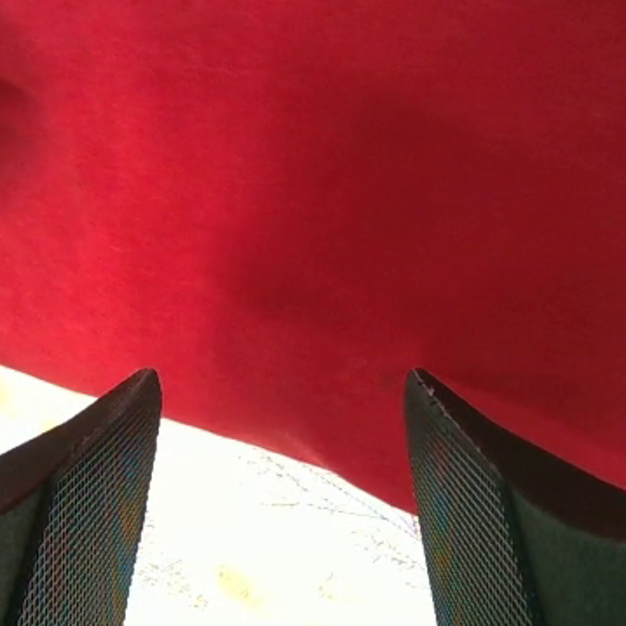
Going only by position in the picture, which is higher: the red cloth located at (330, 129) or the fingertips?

The red cloth located at (330, 129) is higher in the picture.

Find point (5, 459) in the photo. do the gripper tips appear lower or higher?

In the photo, the gripper tips appear higher than point (5, 459).

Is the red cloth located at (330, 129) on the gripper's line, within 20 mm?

no

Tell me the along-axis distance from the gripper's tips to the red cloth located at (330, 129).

Roughly 40 mm ahead of the tips.

